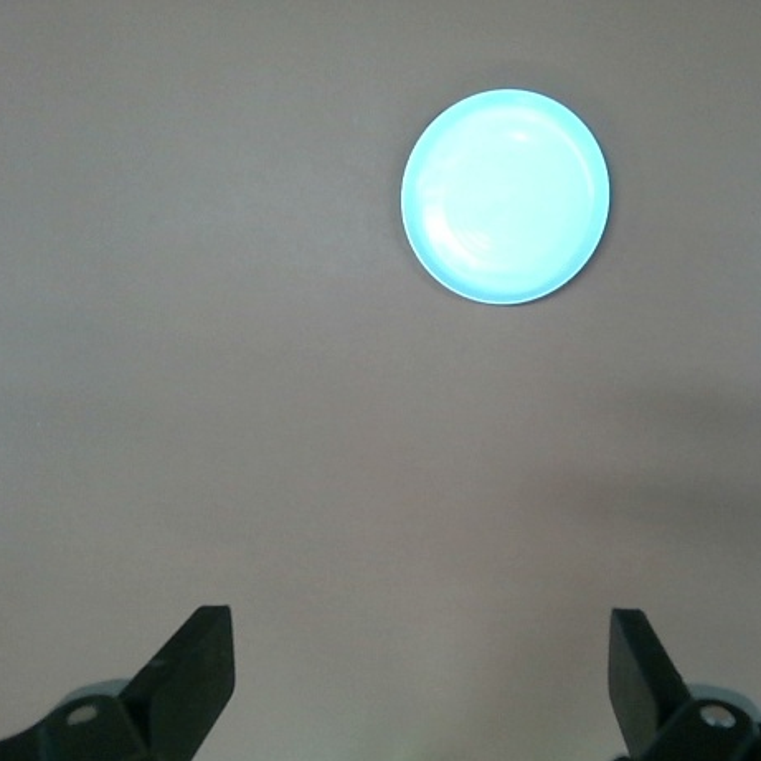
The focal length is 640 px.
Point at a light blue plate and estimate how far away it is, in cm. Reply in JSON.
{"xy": [505, 190], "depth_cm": 57.8}
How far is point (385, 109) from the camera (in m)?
0.59
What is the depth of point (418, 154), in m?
0.57
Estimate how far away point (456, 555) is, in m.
0.65
